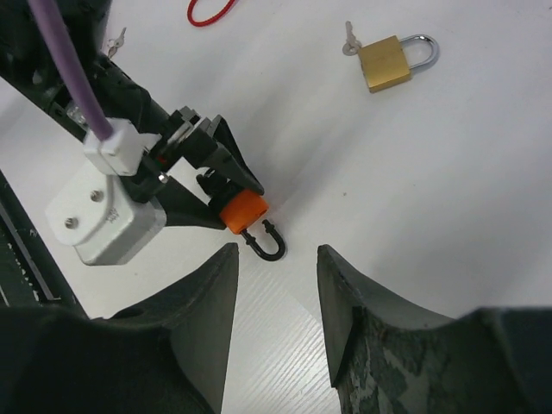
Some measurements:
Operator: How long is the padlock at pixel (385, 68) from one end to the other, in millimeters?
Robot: 76 millimeters
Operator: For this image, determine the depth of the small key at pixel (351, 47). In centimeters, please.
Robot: 35.7 centimeters
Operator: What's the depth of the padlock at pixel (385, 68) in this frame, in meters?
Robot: 0.322 meters
